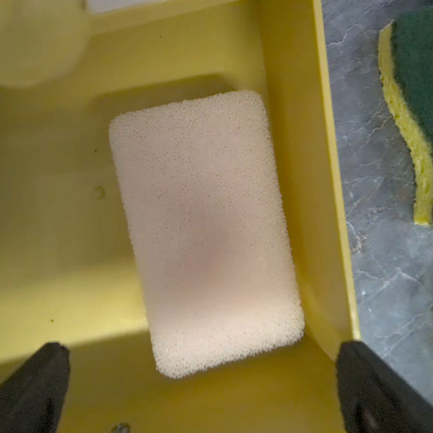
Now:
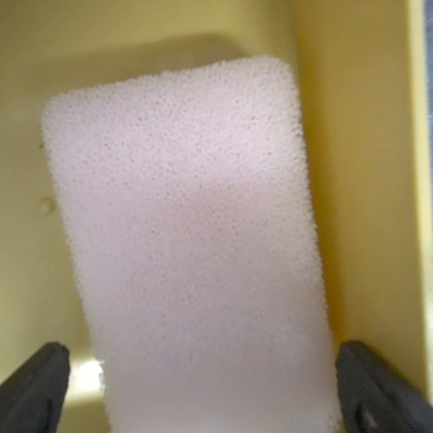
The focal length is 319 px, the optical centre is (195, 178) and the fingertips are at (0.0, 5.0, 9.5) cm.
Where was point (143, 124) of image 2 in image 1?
[171, 132]
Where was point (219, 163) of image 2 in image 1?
[219, 156]
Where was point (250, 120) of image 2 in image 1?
[237, 129]
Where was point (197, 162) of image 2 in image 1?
[205, 156]
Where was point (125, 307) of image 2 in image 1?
[164, 251]
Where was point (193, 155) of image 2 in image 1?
[203, 151]
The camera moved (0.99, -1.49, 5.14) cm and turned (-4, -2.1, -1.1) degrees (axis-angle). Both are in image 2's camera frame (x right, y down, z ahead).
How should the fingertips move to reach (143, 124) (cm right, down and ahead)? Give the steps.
In image 1: (171, 132)
Lens distortion: small
Corrected for the turn = (171, 132) rotated by (4, 2.1, 1.1) degrees = (184, 109)
Parallax in x = 184 − 143 = 41 px
Pixels from centre = 184 − 195 = -11 px
Depth = (focal length × move right − pixels from centre × move ahead) ÷ parallax = (319 × 0.99 − (-11) × 5.14) ÷ 41 = (315.81 − (-56.54)) ÷ 41 = 372.35 ÷ 41 = 9.1 cm
Right of the camera = (x − centre x) × depth ÷ focal length = (143 − 195) × 9.1 ÷ 319 = -1.5 cm
Down from the camera = (y − centre y) × depth ÷ focal length = (124 − 178) × 9.1 ÷ 319 = -1.5 cm
Offset = (right, down, depth) − fingertips = (-1.5, -1.5, 9.1) − (0.0, 5.0, 9.5) = (-1.5, -6.5, -0.4) cm
Between the fingers? no
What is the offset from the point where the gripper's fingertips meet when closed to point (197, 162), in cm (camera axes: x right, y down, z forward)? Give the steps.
In image 1: (205, 156)
Lens distortion: small
Corrected for the turn = (205, 156) rotated by (4, 2.1, 1.1) degrees = (217, 134)
Parallax in y = 134 − 162 = -28 px
Pixels from centre = 134 − 178 = -44 px
Depth = (focal length × move down − pixels from centre × move ahead) ÷ parallax = (319 × (-1.49) − (-44) × 5.14) ÷ (-28) = (-475.31 − (-226.16)) ÷ (-28) = -249.15 ÷ (-28) = 8.9 cm
Right of the camera = (x − centre x) × depth ÷ focal length = (197 − 195) × 8.9 ÷ 319 = 0.1 cm
Down from the camera = (y − centre y) × depth ÷ focal length = (162 − 178) × 8.9 ÷ 319 = -0.4 cm
Offset = (right, down, depth) − fingertips = (0.1, -0.4, 8.9) − (0.0, 5.0, 9.5) = (0.1, -5.4, -0.6) cm
Between the fingers? no
